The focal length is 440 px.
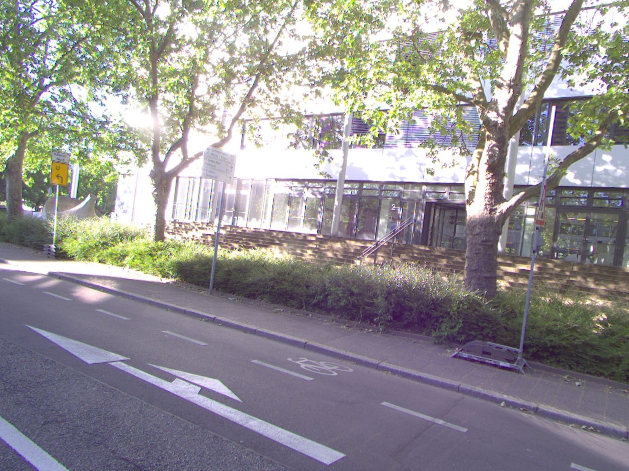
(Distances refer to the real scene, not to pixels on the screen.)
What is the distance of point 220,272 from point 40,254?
8.93m

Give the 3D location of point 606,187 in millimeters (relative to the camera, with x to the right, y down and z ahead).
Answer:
(11955, -1928, 17572)

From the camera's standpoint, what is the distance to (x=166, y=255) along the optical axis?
13.7m

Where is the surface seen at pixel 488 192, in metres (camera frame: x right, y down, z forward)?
(3.39, -0.81, 8.49)

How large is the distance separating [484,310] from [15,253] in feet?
52.5

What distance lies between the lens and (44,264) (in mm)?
14023

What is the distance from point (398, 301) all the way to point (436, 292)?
774mm

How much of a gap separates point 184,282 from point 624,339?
10.4 meters

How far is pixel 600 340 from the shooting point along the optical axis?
727cm

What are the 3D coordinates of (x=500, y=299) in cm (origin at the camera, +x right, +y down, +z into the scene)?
(369, 122, 855)

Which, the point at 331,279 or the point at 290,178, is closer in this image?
the point at 331,279

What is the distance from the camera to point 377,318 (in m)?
8.99

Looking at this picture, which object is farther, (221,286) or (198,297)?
(221,286)

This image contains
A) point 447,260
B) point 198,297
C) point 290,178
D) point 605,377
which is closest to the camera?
point 605,377

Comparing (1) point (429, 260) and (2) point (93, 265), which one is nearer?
(2) point (93, 265)

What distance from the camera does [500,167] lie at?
333 inches

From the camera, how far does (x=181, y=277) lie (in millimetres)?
12612

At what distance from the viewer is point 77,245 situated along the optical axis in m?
15.2

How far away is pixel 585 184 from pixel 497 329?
13682 millimetres

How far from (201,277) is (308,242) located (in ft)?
28.4

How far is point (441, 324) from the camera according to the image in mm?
8209

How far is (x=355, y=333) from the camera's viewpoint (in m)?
8.54

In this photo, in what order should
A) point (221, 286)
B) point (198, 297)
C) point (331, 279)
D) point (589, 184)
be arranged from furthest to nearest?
point (589, 184) > point (221, 286) > point (198, 297) > point (331, 279)
